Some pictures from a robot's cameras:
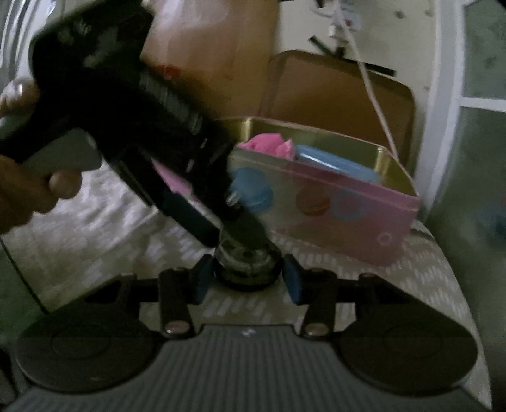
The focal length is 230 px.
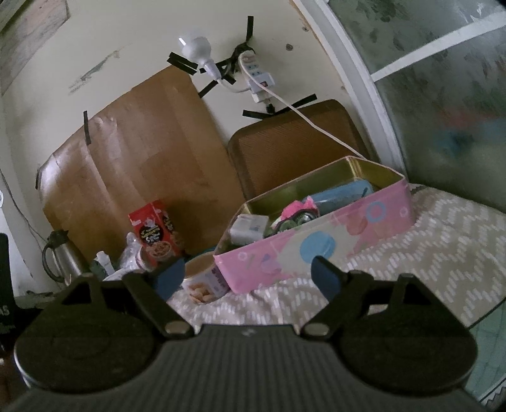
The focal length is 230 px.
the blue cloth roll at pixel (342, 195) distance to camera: 403 mm.
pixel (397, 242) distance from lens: 265 mm.
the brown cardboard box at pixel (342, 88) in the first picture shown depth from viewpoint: 456 mm.
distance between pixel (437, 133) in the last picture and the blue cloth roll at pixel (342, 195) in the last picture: 295 mm.
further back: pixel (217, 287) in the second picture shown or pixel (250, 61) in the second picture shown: Pixel (250, 61) in the second picture shown.
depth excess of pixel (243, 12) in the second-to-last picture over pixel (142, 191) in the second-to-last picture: 290 mm.
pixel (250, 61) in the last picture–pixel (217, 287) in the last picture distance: 560 mm.
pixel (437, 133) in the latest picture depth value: 388 mm.
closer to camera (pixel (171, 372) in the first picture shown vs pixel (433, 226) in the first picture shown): Pixel (171, 372) in the first picture shown.
